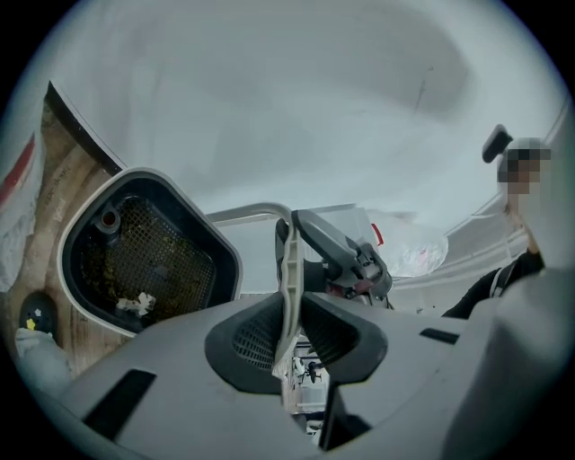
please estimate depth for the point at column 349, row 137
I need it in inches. 9.9
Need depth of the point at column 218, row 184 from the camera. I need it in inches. 13.5
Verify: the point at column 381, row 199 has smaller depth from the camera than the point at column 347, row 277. no
